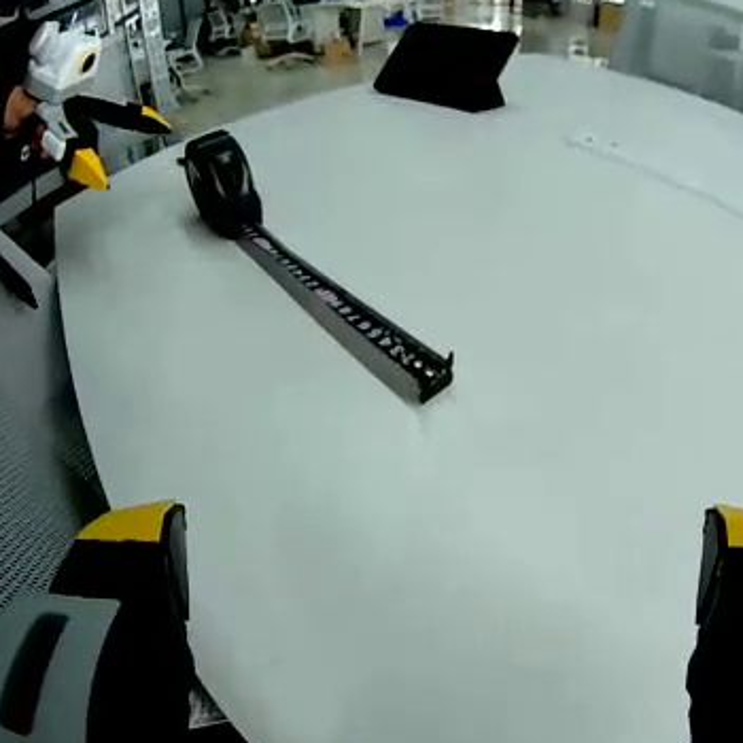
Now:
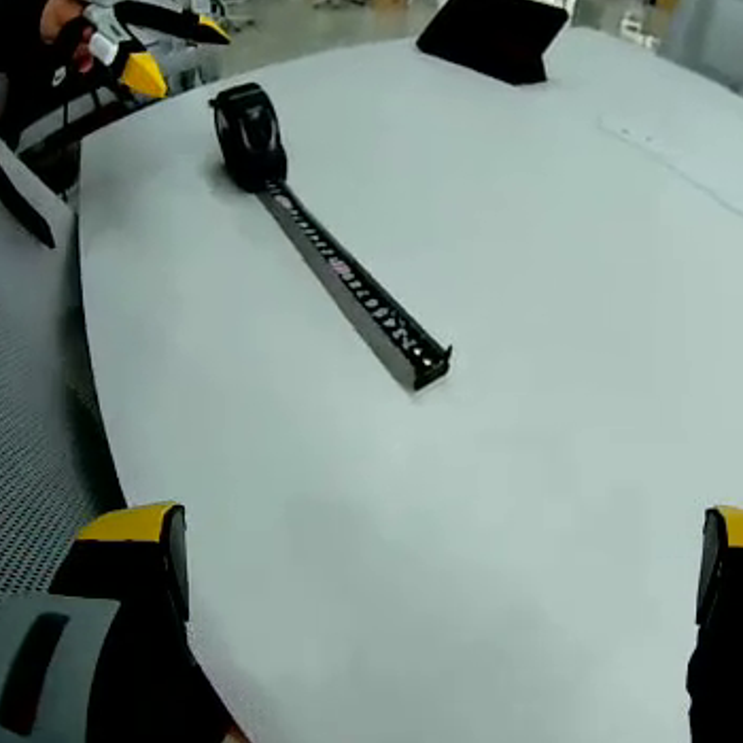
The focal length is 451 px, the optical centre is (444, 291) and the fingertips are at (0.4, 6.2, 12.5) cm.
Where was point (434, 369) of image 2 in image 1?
[438, 379]
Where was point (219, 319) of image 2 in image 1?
[208, 358]
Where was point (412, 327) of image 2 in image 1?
[409, 343]
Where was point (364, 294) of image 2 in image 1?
[355, 318]
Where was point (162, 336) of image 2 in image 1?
[151, 380]
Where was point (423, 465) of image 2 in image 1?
[436, 475]
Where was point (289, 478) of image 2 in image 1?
[295, 503]
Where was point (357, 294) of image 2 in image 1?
[348, 318]
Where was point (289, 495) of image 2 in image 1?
[290, 514]
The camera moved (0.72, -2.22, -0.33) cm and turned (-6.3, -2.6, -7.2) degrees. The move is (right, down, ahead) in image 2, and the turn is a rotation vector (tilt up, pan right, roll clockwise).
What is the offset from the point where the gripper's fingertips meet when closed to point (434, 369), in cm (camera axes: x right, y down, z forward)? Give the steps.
In image 1: (438, 379)
Lens distortion: small
Without the rotation = (438, 379) rotated by (6.3, 2.6, 7.2) degrees = (451, 328)
Shift in y = 328 − 369 = -41 px
Pixels from centre = 328 − 291 = 37 px
Depth = (focal length × move down − pixels from centre × move ahead) / shift = (451 × (-2.22) − 37 × (-0.33)) / (-41) = (-1001.22 − (-12.21)) / (-41) = -989.01 / (-41) = 24.1 cm
Right of the camera = (x − centre x) × depth / focal length = (434 − 444) × 24.1 / 451 = -0.5 cm
Down from the camera = (y − centre y) × depth / focal length = (369 − 291) × 24.1 / 451 = 4.2 cm
Offset = (right, down, depth) − fingertips = (-0.5, 4.2, 24.1) − (0.4, 6.2, 12.5) = (-0.9, -2.0, 11.6) cm
Would closing now pinch that exact spot? no
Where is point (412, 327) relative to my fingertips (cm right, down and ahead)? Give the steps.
In image 1: (409, 343)
Lens distortion: small
Without the rotation = (409, 343) rotated by (6.3, 2.6, 7.2) degrees = (427, 290)
Shift in y = 290 − 327 = -37 px
Pixels from centre = 290 − 291 = -1 px
Depth = (focal length × move down − pixels from centre × move ahead) / shift = (451 × (-2.22) − (-1) × (-0.33)) / (-37) = (-1001.22 − 0.33) / (-37) = -1001.55 / (-37) = 27.1 cm
Right of the camera = (x − centre x) × depth / focal length = (412 − 444) × 27.1 / 451 = -1.9 cm
Down from the camera = (y − centre y) × depth / focal length = (327 − 291) × 27.1 / 451 = 2.2 cm
Offset = (right, down, depth) − fingertips = (-1.9, 2.2, 27.1) − (0.4, 6.2, 12.5) = (-2.3, -4.0, 14.6) cm
Would closing now pinch that exact spot? no
